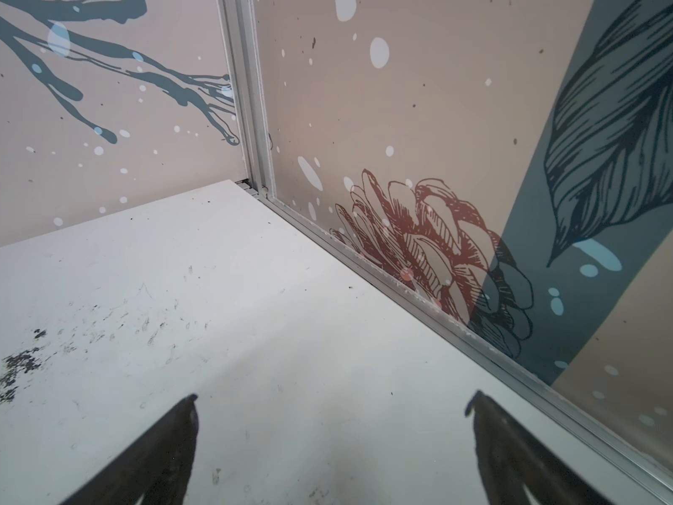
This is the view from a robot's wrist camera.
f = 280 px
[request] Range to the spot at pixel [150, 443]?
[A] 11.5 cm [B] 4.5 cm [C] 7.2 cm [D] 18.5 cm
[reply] C
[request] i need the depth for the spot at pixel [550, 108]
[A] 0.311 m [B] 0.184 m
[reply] B
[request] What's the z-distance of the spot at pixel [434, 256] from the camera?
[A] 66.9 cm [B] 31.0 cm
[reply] B
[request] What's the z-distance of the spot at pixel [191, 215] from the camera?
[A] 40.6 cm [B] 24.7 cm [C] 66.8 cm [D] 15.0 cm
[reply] A
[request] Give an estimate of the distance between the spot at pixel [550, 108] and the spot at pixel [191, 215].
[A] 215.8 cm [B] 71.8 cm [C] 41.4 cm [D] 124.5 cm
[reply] C
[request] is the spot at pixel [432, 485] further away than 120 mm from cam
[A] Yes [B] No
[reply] A
